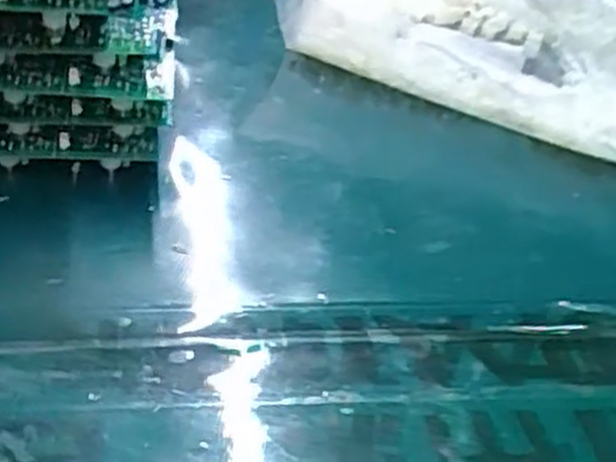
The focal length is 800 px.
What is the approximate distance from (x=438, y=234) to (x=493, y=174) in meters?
0.06

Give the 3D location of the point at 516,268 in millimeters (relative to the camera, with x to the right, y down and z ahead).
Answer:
(84, 16, 351)

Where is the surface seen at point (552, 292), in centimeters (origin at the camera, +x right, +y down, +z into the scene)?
(9.5, 2.5, 33.9)

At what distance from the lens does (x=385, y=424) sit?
0.899 feet

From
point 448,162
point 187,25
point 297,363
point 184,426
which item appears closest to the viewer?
point 184,426

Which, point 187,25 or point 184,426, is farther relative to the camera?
point 187,25

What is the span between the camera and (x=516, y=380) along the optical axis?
30.0 centimetres

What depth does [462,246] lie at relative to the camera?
0.36 metres

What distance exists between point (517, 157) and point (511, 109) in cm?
2.9

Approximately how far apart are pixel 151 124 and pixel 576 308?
19.0cm

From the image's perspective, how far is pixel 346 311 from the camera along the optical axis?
12.22 inches

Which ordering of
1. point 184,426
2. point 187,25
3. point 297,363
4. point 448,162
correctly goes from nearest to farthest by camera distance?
1. point 184,426
2. point 297,363
3. point 448,162
4. point 187,25

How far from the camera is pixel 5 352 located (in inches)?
10.56

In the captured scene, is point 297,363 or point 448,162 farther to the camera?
point 448,162

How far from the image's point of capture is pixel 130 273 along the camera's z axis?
31.0 cm

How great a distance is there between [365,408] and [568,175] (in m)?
0.19

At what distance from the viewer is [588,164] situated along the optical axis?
0.42m

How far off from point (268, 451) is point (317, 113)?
0.26 metres

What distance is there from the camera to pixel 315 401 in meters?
0.28

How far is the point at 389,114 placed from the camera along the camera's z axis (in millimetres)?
465

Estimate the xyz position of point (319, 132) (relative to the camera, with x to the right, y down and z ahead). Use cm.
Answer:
(0.5, -5.7, 47.0)

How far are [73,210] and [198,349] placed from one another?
97 mm
